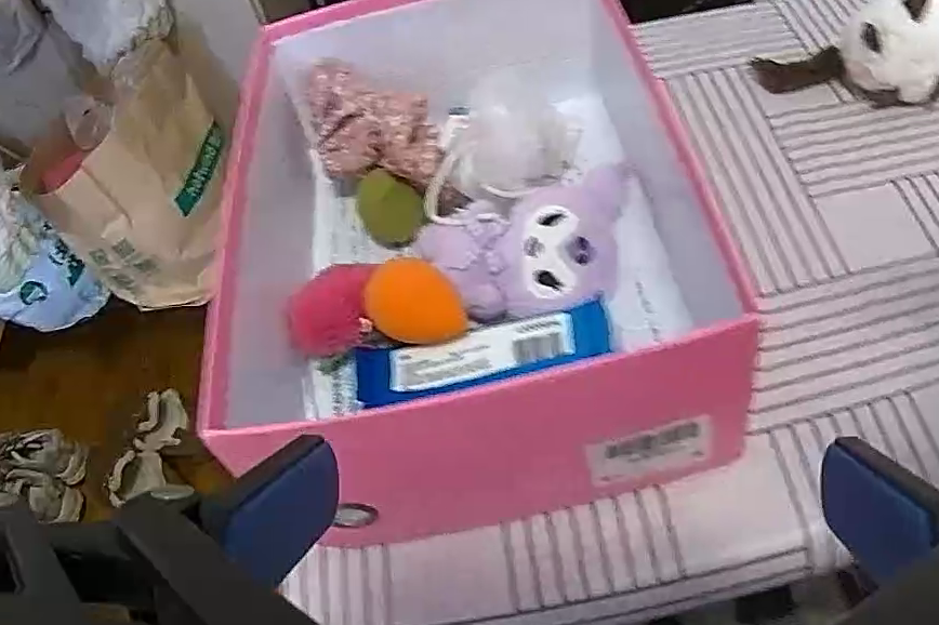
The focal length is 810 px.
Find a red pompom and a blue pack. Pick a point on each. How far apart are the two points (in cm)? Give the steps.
Red pompom: pixel (327, 307), depth ≈ 38.7 cm
Blue pack: pixel (481, 354), depth ≈ 37.6 cm
Offset across the image ≈ 8.1 cm
Depth offset = 38.7 - 37.6 = 1.1 cm
Total distance = √(offset across the image² + depth offset²) = √(8.1² + 1.1²) = 8.2 cm
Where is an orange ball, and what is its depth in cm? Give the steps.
Location: (414, 301)
Edge pixels: (393, 260), (428, 345)
Span in the image = √((428 - 393)² + (345 - 260)²) = 92 px
True span ≈ 4.4 cm
Distance = focal length × true span / span in the image = 810 × 4.4 / 92 = 38.7 cm
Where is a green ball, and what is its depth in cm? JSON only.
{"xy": [387, 204], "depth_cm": 44.5}
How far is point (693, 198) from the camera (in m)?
0.329
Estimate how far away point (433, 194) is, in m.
0.423
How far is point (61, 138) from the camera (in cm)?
104.6
